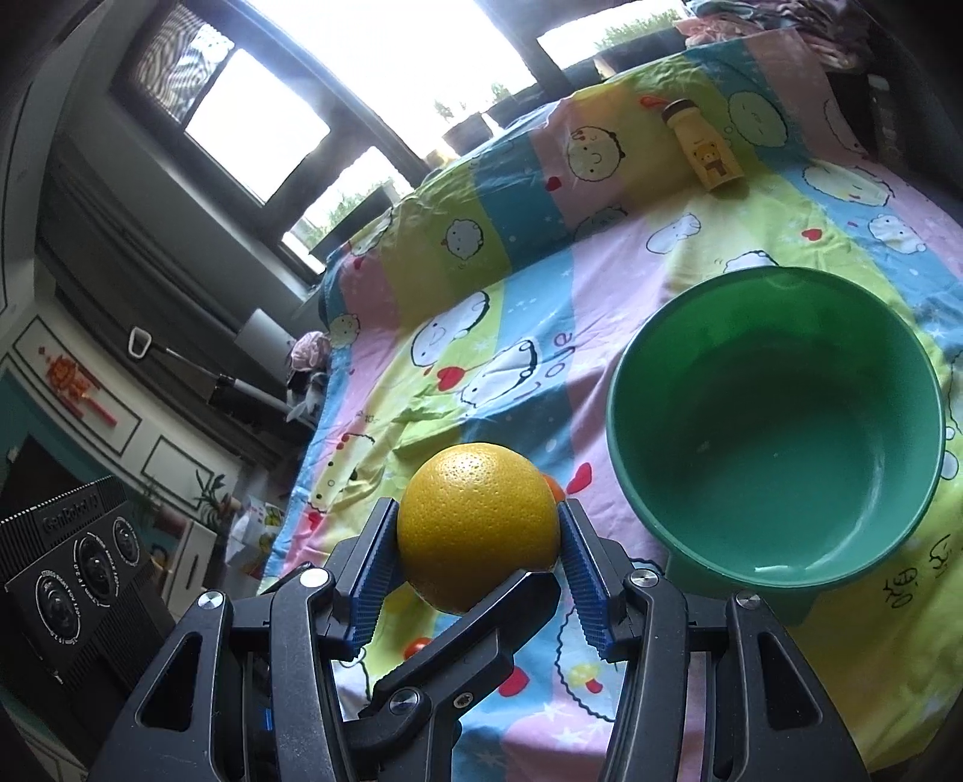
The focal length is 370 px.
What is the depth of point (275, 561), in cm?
49.6
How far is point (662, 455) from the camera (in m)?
0.223
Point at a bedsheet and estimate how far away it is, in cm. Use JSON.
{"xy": [486, 310], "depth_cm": 54.4}
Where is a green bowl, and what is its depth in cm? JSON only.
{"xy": [774, 419], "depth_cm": 19.5}
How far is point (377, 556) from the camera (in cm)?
9.0
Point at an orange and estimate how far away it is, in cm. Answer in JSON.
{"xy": [476, 514], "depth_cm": 9.6}
